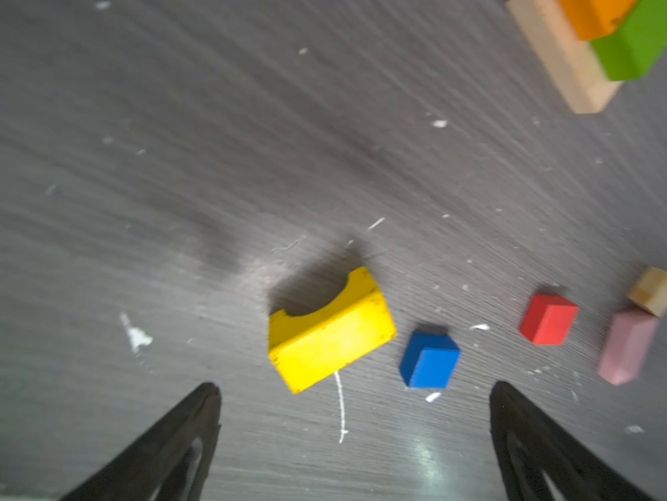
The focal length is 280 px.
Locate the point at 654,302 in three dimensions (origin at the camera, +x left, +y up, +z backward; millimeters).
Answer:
(-257, -39, -210)

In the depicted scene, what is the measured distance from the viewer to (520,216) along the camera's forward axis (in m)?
0.168

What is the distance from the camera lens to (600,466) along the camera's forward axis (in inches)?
2.40

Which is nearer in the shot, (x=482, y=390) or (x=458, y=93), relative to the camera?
(x=458, y=93)

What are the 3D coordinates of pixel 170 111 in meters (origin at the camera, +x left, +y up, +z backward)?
(0.063, 0.051, -0.112)

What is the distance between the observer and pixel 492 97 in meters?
0.138

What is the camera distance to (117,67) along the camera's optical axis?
0.104 metres

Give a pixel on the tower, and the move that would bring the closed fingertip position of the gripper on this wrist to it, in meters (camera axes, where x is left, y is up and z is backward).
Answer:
(564,61), offset (-0.109, 0.135, -0.033)

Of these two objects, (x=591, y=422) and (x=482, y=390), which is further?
(x=591, y=422)

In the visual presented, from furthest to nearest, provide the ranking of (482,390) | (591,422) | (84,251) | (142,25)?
(591,422)
(482,390)
(84,251)
(142,25)

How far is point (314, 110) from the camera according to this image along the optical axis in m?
0.122

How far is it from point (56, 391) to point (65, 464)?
4.3 centimetres

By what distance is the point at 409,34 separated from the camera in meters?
0.120

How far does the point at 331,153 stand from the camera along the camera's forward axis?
130 mm

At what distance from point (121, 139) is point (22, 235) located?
0.052 meters

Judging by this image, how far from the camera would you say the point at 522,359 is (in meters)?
0.216

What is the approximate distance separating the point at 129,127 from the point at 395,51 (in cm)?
11.3

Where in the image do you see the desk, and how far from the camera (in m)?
(158, 173), 0.118 m

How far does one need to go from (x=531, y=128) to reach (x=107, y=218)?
21.2 centimetres
